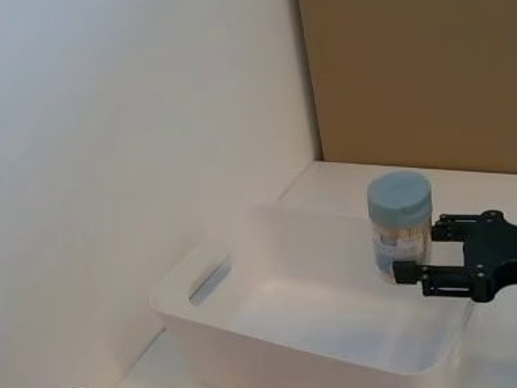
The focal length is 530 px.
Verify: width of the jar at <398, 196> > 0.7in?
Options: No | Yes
Yes
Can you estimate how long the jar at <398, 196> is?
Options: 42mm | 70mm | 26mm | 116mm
70mm
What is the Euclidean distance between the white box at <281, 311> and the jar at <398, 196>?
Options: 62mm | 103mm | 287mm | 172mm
287mm
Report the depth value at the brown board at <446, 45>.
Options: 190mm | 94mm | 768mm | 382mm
768mm
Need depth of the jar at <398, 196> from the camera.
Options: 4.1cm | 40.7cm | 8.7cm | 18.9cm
40.7cm
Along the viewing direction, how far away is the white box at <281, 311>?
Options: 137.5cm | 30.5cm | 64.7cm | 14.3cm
64.7cm
